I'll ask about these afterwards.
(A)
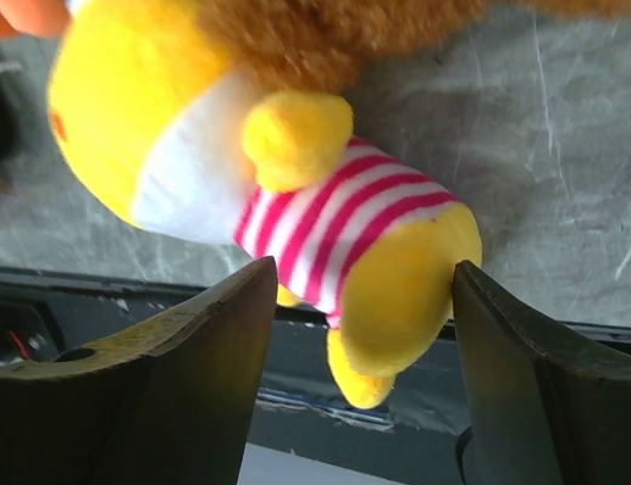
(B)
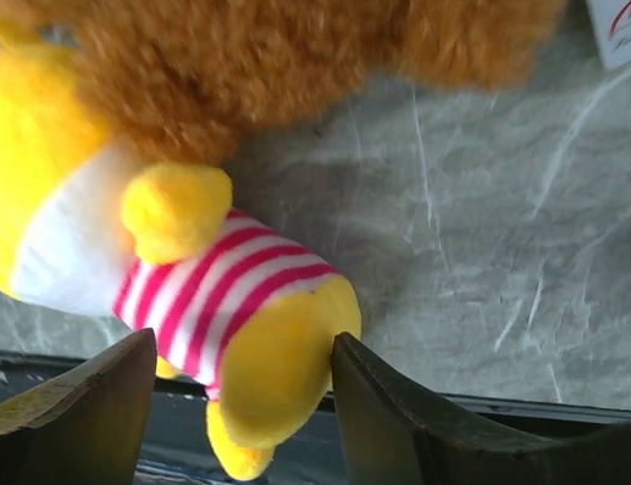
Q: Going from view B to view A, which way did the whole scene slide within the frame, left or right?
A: Right
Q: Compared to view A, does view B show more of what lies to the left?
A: No
